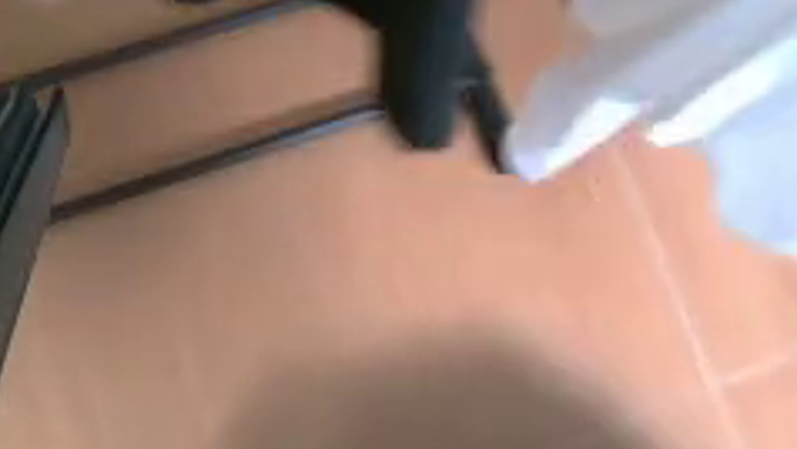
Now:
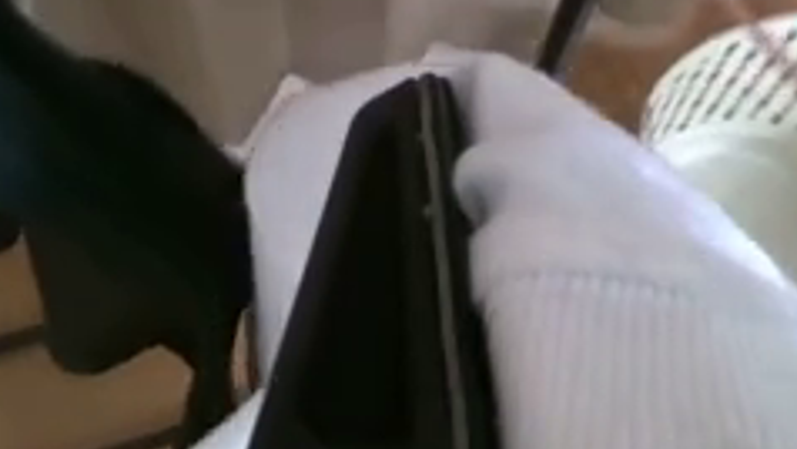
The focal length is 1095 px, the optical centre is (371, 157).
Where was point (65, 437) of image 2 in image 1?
[74, 179]
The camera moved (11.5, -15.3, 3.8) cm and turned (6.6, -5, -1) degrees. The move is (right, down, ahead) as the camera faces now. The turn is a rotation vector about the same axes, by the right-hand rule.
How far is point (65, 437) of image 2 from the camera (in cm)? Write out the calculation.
In image 1: (74, 179)
Lens distortion: small
Corrected for the turn = (74, 179) rotated by (-6.6, 5, 1) degrees = (171, 300)
Parallax in y = 300 - 437 = -137 px
Pixels from centre = 300 - 157 = 143 px
Depth = (focal length × move down - pixels from centre × move ahead) / parallax = (1095 × (-15.3) - 143 × 3.8) / (-137) = (-16753.5 - 543.4) / (-137) = -17296.9 / (-137) = 126.3 cm
